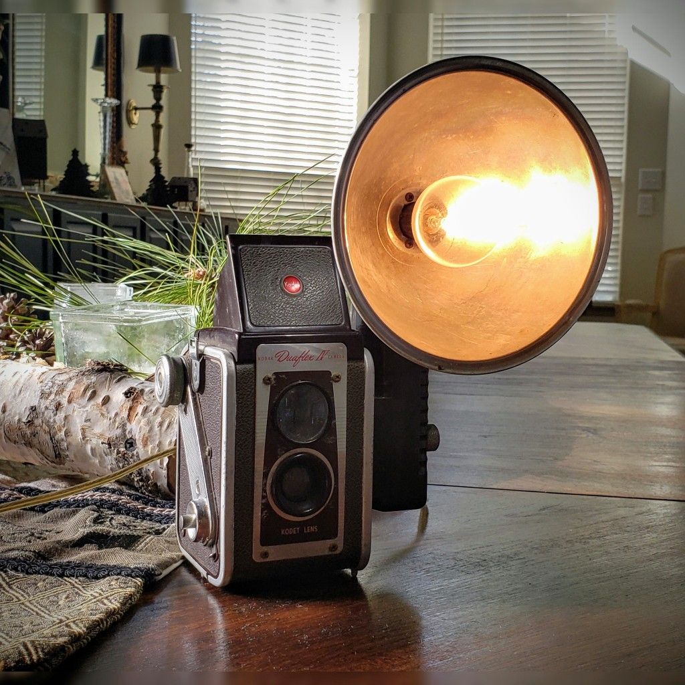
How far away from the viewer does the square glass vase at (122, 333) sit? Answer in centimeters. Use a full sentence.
The range from the camera to the square glass vase at (122, 333) is 68.0 cm.

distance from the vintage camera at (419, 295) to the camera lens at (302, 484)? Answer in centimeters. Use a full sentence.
The vintage camera at (419, 295) and the camera lens at (302, 484) sit about 8.9 cm from each other.

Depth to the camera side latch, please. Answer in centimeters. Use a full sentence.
The camera side latch has a depth from the camera of 50.1 cm.

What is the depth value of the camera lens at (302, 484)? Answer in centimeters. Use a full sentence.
The photo places the camera lens at (302, 484) at a depth of 48.6 cm.

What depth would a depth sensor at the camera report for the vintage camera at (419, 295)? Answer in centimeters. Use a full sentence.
The vintage camera at (419, 295) is at a depth of 50.5 cm.

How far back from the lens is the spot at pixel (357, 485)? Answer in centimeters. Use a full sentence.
From where the picture was taken, the spot at pixel (357, 485) is about 49.1 cm away.

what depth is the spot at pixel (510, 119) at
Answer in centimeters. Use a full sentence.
The distance from the camera to the spot at pixel (510, 119) is 50.4 cm.

